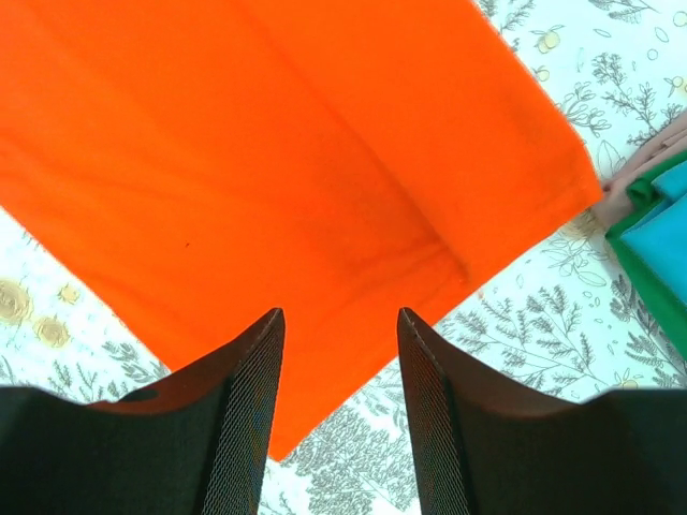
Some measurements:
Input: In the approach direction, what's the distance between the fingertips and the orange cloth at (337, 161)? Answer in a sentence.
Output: The remaining forward travel before the fingers are even with the orange cloth at (337, 161) is 151 mm.
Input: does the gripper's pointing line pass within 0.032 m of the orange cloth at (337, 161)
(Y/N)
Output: N
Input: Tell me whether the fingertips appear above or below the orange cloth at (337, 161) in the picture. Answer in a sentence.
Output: In the picture, the fingertips are below the orange cloth at (337, 161).
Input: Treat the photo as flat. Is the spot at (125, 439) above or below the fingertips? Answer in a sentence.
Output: The spot at (125, 439) appears below the fingertips in the photo.
